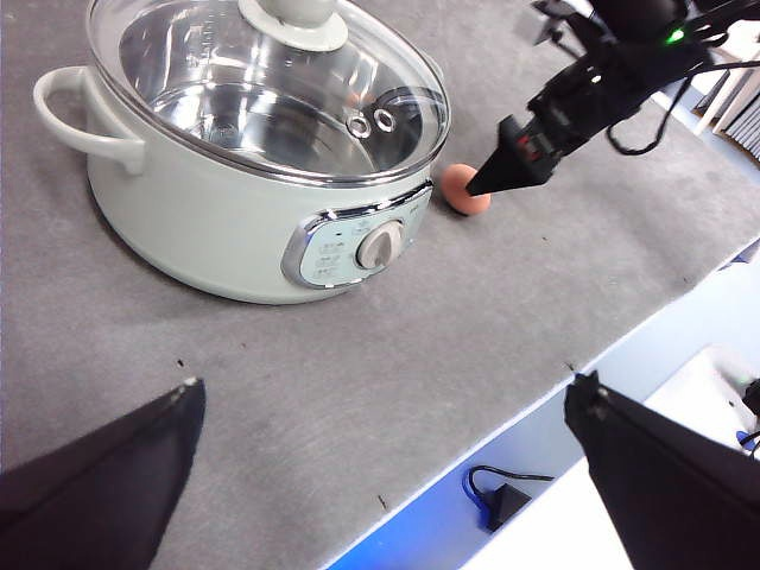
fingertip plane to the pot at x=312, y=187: 18.4 centimetres
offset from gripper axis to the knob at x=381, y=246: 0.5 centimetres to the left, then 2.8 centimetres down
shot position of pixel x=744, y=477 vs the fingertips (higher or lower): lower
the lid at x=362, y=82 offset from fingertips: 1.9 centimetres to the left, then 7.3 centimetres up, then 30.5 centimetres forward
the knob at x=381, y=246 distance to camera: 35.5 centimetres
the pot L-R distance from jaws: 4.2 centimetres to the left
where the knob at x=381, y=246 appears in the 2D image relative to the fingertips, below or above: above
